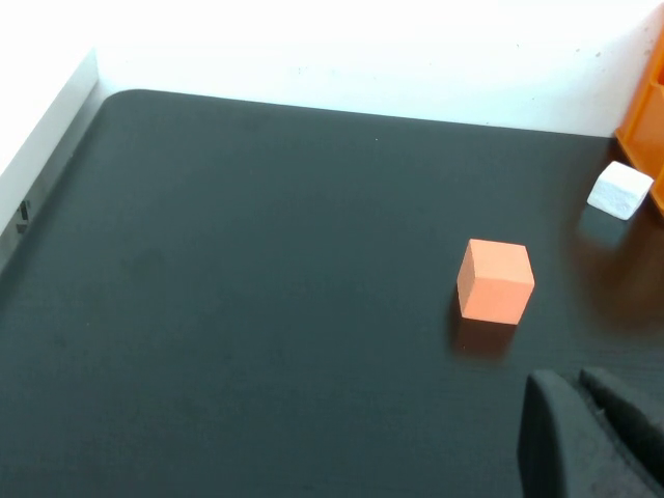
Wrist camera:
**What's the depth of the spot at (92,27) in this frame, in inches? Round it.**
approximately 22 in

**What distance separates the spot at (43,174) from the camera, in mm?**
approximately 491 mm

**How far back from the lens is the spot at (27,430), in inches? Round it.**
approximately 12 in

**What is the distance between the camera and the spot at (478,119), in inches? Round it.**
approximately 24 in

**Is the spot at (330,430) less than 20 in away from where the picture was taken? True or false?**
true

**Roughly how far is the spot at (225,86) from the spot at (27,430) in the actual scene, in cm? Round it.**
approximately 38 cm

